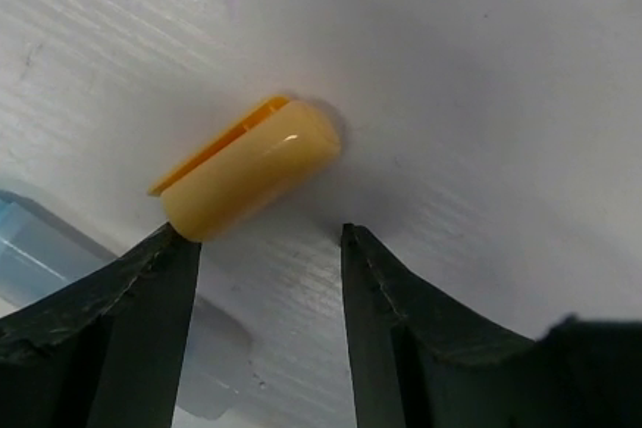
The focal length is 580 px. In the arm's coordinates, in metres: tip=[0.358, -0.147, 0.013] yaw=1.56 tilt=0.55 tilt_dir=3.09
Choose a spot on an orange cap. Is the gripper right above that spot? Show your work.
Orange cap: pixel (284, 141)
Spot straight below the gripper: (266, 230)
Offset right in the picture ~ 0.005 m
Offset up in the picture ~ 0.029 m
Picture right, in the arm's axes = (cos(yaw), sin(yaw)) = (cos(1.56), sin(1.56)) = (0.011, 1.000)
Picture up, in the arm's axes = (-sin(yaw), cos(yaw)) = (-1.000, 0.011)
Move = offset right * picture right + offset up * picture up = 0.005 * (0.011, 1.000) + 0.029 * (-1.000, 0.011) = (-0.029, 0.005) m
New position = tip + move = (0.358, -0.147) + (-0.029, 0.005) = (0.329, -0.142) m
Length of the move = sqrt((-0.029)**2 + 0.005**2) = 0.029 m
Lined up (within 0.02 m)? 0.029 >= 0.02, so no
